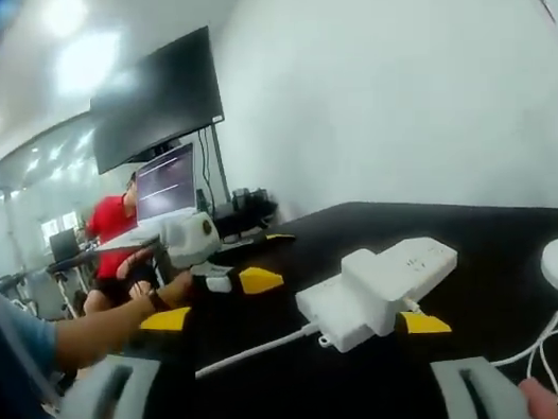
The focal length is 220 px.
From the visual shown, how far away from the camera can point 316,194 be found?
1.109m

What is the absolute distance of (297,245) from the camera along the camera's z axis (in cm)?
51.5

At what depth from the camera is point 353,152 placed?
81.5cm

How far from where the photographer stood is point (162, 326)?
8.9 cm

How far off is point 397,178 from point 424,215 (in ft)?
0.748

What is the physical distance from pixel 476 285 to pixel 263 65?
1494 mm

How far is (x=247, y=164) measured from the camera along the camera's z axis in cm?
186.5

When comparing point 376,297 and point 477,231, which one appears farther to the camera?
point 477,231

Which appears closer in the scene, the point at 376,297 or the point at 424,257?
the point at 376,297

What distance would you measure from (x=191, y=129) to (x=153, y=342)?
0.663 m

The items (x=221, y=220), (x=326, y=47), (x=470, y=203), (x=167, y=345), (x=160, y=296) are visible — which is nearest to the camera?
(x=167, y=345)

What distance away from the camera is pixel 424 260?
22.7 centimetres

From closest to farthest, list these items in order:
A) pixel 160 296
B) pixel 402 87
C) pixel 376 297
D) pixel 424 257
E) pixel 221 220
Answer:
pixel 376 297 < pixel 424 257 < pixel 160 296 < pixel 402 87 < pixel 221 220

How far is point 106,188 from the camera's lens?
2.155m

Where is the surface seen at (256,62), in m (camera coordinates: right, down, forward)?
(-0.173, -1.002, 1.293)

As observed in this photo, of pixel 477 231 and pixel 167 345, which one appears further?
pixel 477 231

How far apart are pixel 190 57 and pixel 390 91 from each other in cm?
64.9

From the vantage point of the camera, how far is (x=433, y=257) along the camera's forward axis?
227 mm

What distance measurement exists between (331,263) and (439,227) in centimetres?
24.6

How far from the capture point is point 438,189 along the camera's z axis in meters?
0.534

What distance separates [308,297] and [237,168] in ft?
6.723

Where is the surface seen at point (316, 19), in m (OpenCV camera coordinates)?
(0.146, -0.841, 0.720)

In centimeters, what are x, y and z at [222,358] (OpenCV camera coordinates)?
(-6.2, 15.4, 19.4)
